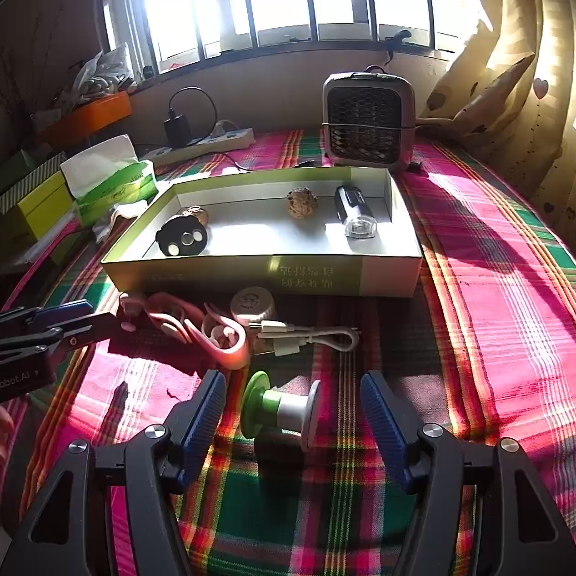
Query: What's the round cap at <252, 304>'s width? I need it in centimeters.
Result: 2.6 cm
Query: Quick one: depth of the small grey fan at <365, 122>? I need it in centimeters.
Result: 27.5 cm
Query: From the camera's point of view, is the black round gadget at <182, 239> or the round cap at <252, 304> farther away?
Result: the black round gadget
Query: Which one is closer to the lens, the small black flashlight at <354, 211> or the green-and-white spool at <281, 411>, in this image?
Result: the green-and-white spool
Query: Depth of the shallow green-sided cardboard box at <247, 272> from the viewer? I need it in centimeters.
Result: 17.8 cm
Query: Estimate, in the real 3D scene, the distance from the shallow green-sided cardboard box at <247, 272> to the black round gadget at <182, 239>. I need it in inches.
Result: 3.2 in
